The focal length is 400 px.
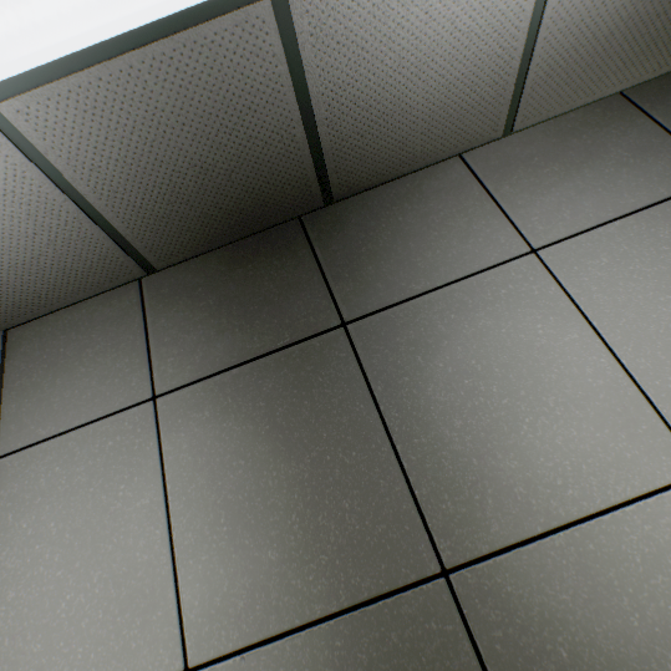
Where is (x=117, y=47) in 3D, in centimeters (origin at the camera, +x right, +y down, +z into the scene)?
(-69, -91, 122)

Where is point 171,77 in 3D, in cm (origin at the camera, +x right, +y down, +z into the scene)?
(-57, -89, 133)

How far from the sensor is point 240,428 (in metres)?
1.67

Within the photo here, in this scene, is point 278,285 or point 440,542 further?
point 278,285

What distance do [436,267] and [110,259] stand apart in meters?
1.57

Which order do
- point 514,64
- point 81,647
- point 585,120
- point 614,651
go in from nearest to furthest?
point 614,651 → point 81,647 → point 514,64 → point 585,120

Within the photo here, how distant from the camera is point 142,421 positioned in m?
1.76

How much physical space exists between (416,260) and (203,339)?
42.4 inches

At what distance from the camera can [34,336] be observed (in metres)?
2.06

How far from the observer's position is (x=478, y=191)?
1.99 m

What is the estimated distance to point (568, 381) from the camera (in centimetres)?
155

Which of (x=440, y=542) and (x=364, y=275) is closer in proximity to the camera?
(x=440, y=542)

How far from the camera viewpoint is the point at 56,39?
44.8 inches

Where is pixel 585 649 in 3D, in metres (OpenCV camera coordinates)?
(0.74, 0.93, 1.23)

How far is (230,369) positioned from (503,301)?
1234 millimetres

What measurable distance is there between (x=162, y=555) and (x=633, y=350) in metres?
1.95

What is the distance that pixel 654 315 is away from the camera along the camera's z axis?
160 centimetres

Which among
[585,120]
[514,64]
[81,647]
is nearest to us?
[81,647]

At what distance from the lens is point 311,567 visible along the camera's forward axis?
143 centimetres

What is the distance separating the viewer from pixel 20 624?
150 centimetres

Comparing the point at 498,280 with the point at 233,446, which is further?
the point at 498,280

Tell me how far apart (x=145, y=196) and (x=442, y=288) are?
136cm

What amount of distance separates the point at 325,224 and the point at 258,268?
1.37ft
